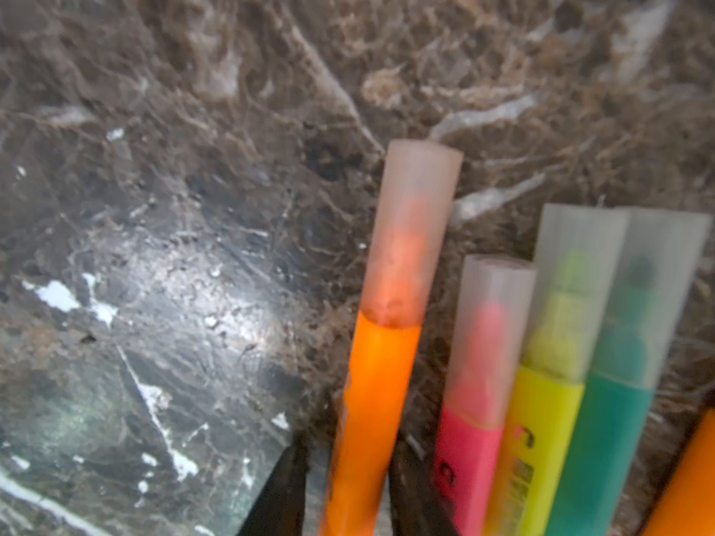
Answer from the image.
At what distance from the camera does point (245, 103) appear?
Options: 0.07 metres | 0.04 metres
0.07 metres
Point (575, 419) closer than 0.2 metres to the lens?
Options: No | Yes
Yes
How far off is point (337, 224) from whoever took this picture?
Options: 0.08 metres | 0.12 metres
0.08 metres
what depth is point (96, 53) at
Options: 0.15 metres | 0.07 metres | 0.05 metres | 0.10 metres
0.07 metres
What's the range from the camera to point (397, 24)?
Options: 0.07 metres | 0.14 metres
0.07 metres
